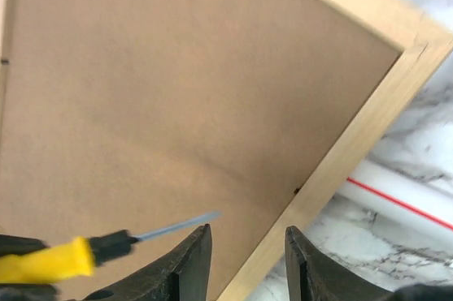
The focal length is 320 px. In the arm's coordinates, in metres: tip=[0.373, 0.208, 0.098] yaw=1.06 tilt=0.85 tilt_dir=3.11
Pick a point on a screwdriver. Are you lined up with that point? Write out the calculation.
Screwdriver: pixel (50, 265)
Where the gripper would land if it went straight down: (288, 213)
Offset right in the image ≈ -0.061 m
Offset up in the image ≈ -0.007 m
Image right, in the arm's axes = (cos(yaw), sin(yaw)) = (cos(1.06), sin(1.06)) = (0.489, 0.872)
Image up, in the arm's axes = (-sin(yaw), cos(yaw)) = (-0.872, 0.489)
Move = offset right · image right + offset up · image up = -0.061 · (0.489, 0.872) + (-0.007) · (-0.872, 0.489) = (-0.024, -0.057) m
New position = tip + move = (0.373, 0.208) + (-0.024, -0.057) = (0.349, 0.151) m
Length of the move = √((-0.024)² + (-0.057)²) = 0.062 m
Lined up (within 0.02 m)? 0.062 ≥ 0.02, so no
